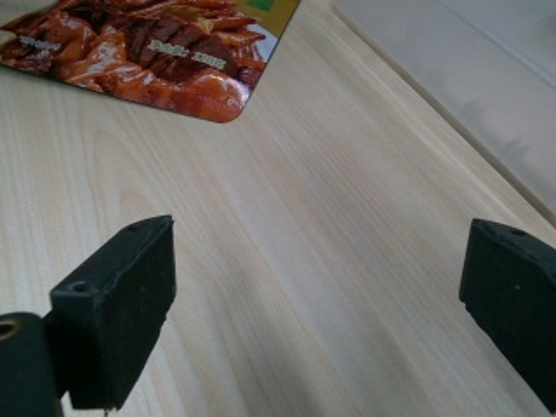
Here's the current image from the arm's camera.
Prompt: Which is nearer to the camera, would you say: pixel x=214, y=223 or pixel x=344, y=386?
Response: Pixel x=344, y=386, I think.

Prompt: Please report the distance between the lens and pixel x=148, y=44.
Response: Estimated at 20.5 cm.

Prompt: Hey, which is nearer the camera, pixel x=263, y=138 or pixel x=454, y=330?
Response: Pixel x=454, y=330.

